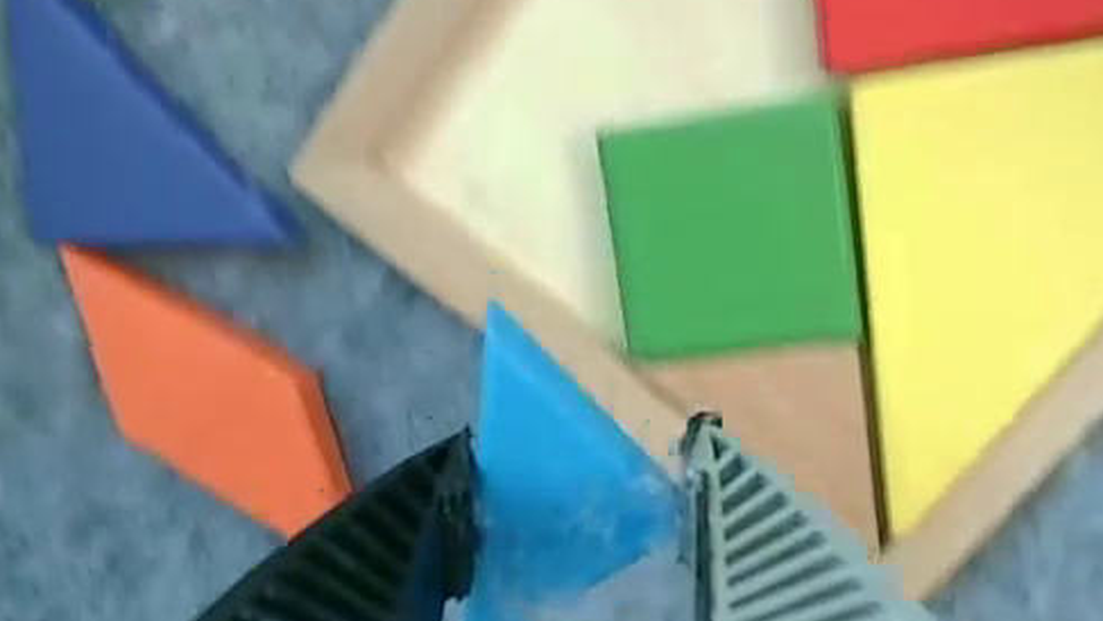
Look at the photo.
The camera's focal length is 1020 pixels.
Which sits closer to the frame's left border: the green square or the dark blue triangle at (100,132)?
the dark blue triangle

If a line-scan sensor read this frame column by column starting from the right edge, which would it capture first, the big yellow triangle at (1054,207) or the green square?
the big yellow triangle

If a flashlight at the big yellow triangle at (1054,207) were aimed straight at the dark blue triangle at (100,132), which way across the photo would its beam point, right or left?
left

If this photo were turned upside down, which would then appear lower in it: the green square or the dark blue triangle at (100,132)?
the dark blue triangle

